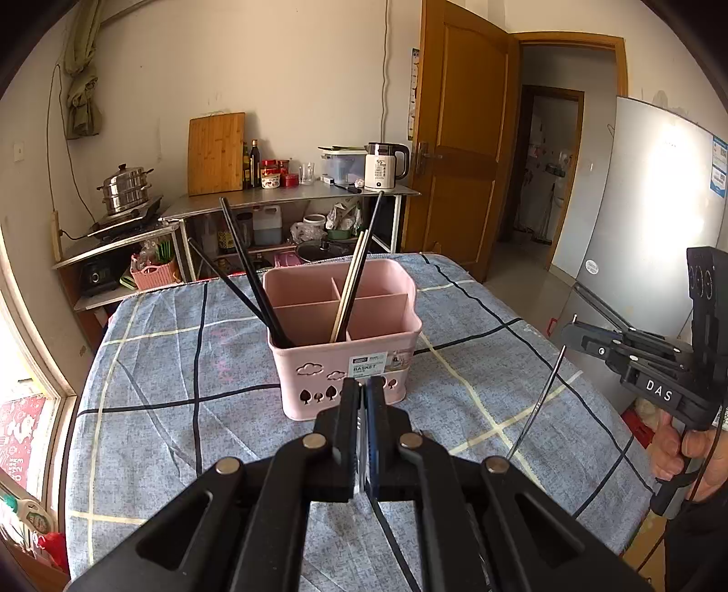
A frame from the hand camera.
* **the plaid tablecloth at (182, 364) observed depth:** 13.3 inches
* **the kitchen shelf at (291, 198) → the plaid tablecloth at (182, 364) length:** 36.7 inches
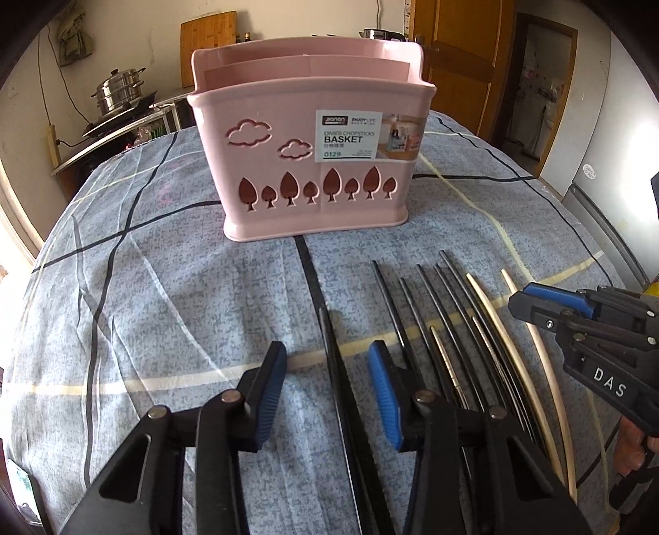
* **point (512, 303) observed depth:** 5.3 inches
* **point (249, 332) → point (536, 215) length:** 12.2 inches
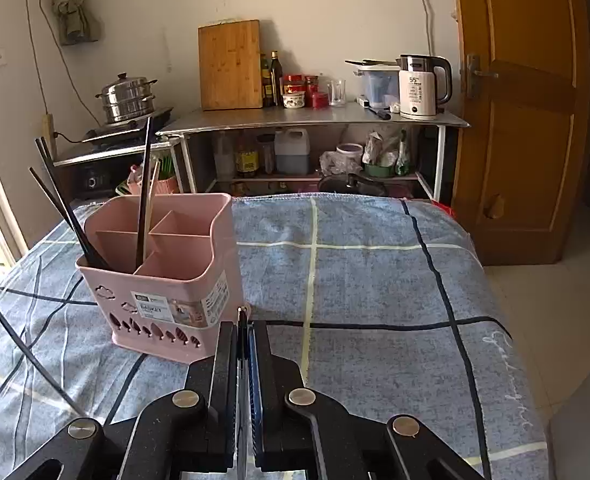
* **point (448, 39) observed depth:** 51.3 inches
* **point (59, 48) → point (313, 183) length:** 59.0 inches
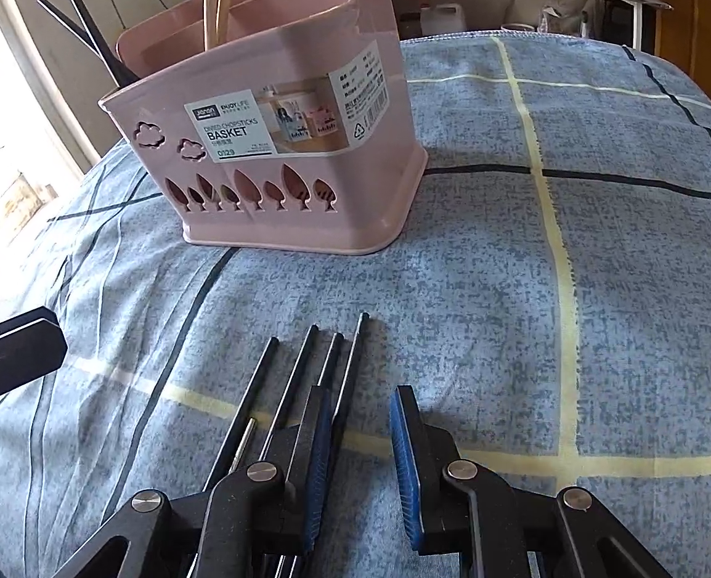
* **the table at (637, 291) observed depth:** 4.9 inches
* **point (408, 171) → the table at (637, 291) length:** 5.0 inches
